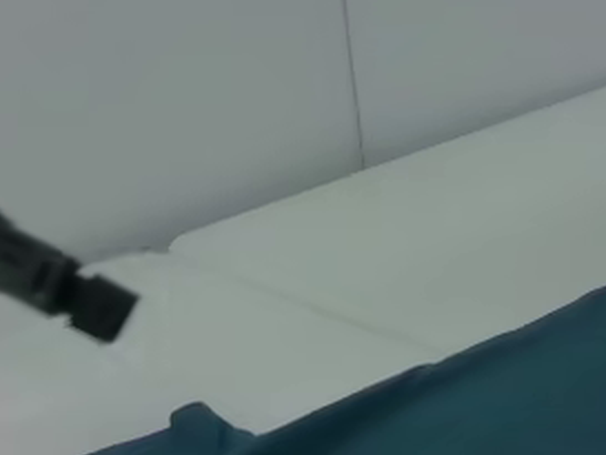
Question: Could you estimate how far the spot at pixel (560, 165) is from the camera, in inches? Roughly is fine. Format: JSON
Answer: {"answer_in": 40}

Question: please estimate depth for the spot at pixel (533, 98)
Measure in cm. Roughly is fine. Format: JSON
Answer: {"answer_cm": 118}

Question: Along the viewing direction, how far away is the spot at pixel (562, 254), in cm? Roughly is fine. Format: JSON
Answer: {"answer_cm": 84}

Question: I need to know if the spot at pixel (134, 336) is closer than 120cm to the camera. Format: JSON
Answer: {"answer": true}

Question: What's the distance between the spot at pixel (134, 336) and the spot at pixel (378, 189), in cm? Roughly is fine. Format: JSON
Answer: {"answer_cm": 30}

